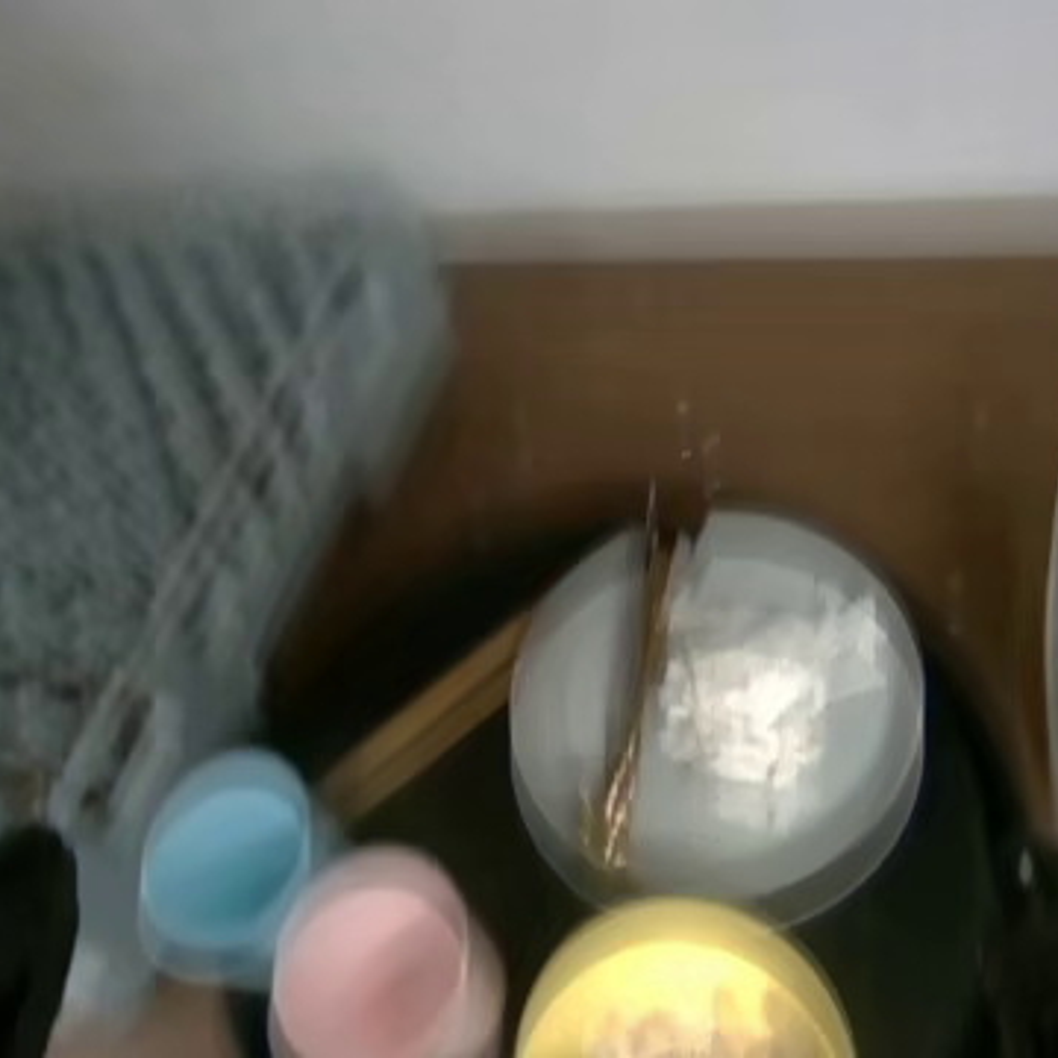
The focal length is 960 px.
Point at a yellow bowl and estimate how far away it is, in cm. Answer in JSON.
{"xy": [671, 968], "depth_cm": 37.3}
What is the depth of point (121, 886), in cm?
43.5
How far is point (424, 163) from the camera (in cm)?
68.9
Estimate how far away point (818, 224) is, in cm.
62.5
